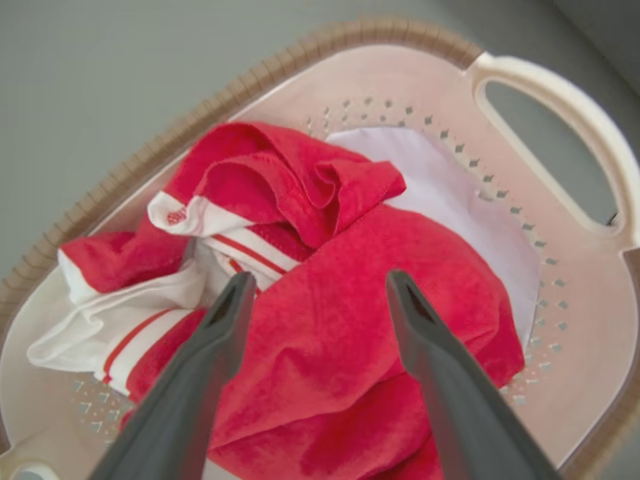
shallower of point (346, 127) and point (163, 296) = point (163, 296)
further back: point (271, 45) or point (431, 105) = point (271, 45)
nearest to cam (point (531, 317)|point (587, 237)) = point (587, 237)
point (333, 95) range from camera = 19.8 centimetres
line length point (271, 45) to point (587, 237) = 31.2 centimetres
